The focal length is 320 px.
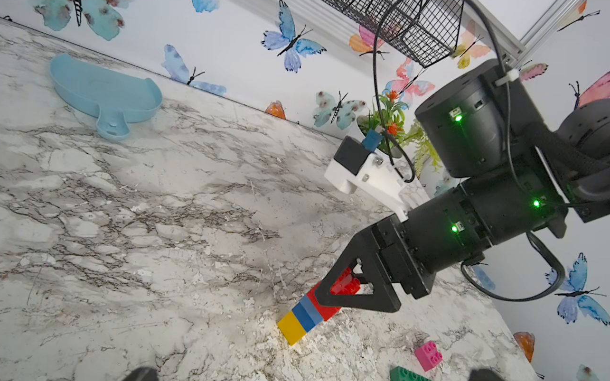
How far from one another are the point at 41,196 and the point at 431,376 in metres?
0.569

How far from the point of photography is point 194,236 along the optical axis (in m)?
0.425

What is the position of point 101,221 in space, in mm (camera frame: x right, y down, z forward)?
(-235, 35, 374)

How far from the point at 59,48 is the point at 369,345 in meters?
0.650

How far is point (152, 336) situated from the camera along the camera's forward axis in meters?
0.324

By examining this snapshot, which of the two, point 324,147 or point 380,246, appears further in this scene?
point 324,147

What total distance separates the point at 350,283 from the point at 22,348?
0.944 feet

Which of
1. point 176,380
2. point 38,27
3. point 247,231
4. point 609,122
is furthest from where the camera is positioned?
point 38,27

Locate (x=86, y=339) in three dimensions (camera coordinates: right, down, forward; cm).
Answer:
(-20.3, 13.0, 29.6)

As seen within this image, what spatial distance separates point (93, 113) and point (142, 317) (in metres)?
0.293

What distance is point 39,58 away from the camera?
48.7 cm

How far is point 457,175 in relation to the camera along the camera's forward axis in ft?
0.810

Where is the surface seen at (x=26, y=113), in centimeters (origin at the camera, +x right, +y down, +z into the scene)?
(-35.3, -9.0, 41.4)

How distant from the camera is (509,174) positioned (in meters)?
0.233

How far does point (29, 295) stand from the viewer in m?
0.295

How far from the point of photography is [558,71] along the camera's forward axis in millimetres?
772

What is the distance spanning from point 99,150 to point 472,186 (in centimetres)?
45.1

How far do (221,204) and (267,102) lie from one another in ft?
1.139

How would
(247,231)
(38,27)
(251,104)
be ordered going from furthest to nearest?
(251,104)
(38,27)
(247,231)

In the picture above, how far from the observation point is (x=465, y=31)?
30.63 inches

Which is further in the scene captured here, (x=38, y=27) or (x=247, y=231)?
(x=38, y=27)

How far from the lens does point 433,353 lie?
19.27 inches

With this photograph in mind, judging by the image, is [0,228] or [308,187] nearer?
[0,228]
